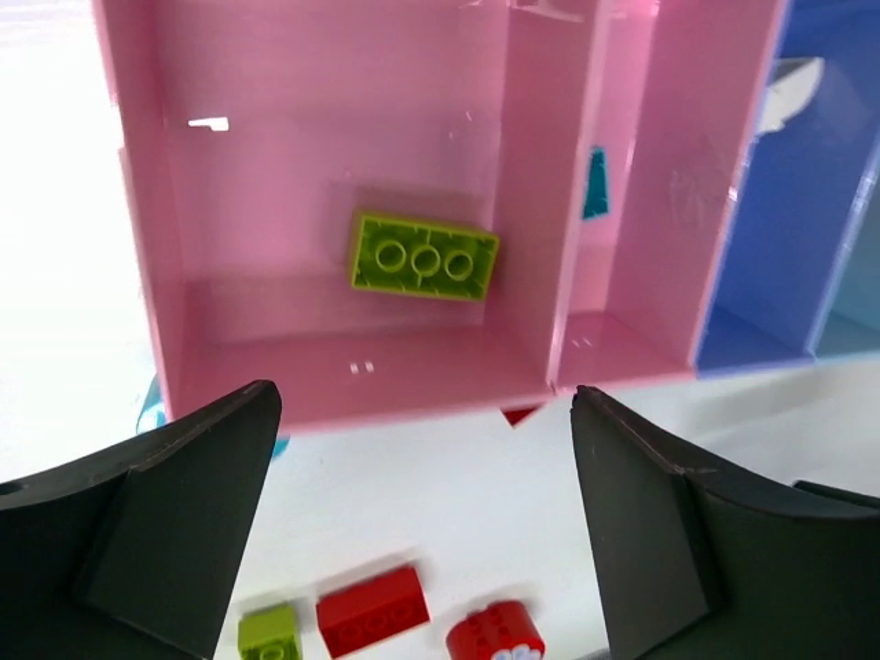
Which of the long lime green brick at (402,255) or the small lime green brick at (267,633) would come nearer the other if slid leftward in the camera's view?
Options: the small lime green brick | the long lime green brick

the long lime green brick

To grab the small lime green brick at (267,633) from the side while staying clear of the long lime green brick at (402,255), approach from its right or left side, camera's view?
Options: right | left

left

